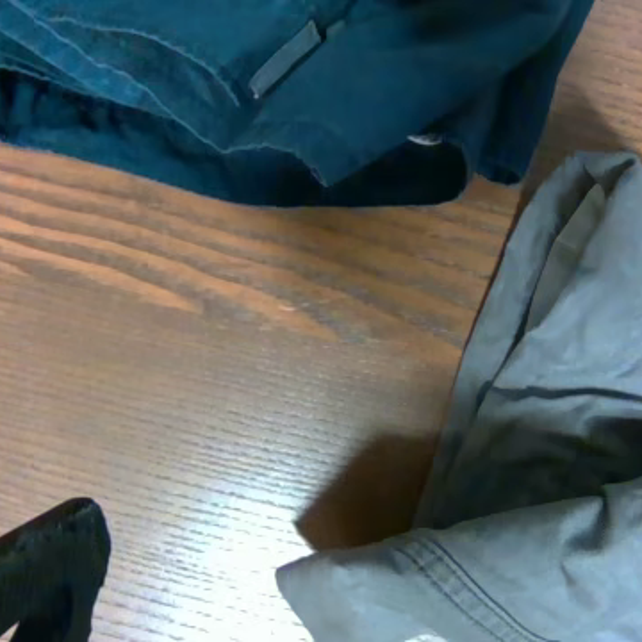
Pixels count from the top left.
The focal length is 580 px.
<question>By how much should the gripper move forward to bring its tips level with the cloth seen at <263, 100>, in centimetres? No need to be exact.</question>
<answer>13 cm</answer>
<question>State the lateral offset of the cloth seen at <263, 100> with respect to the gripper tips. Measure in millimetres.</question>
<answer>Left: 38 mm</answer>
